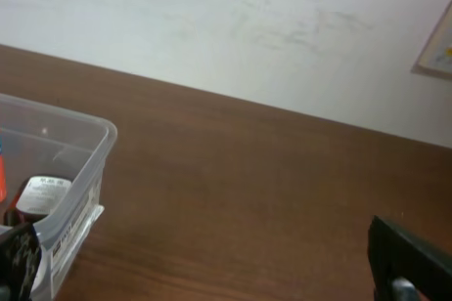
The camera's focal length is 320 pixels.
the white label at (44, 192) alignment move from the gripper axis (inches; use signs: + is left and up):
4.8, -3.5
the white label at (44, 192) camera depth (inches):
10.2
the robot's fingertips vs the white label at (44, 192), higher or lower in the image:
lower
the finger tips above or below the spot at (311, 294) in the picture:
above
